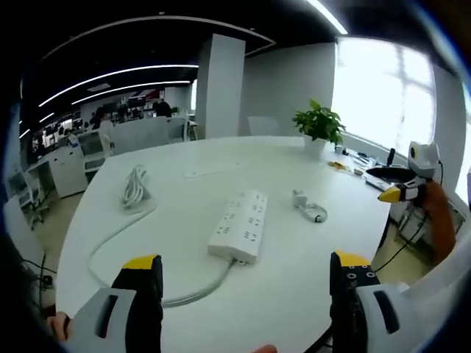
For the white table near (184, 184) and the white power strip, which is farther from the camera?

The white table

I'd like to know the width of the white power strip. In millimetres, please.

92 mm

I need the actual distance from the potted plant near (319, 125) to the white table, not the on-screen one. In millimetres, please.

810 mm

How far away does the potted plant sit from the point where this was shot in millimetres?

807 mm

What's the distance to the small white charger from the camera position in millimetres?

408 mm

